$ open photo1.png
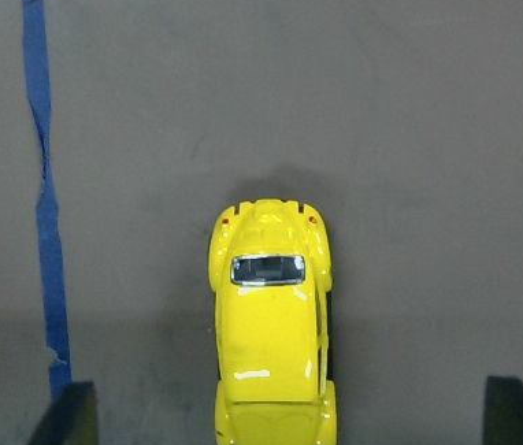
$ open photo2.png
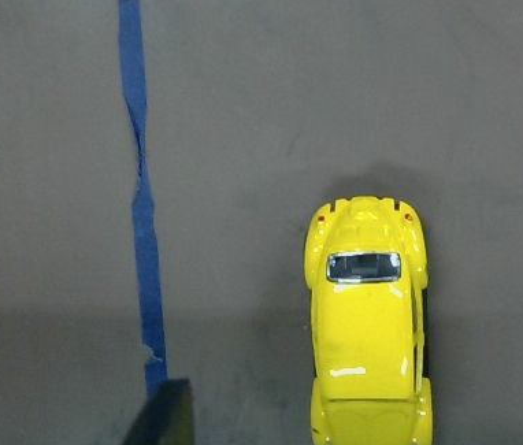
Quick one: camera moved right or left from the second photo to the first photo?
right

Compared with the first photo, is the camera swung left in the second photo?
yes

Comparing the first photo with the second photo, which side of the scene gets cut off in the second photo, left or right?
right

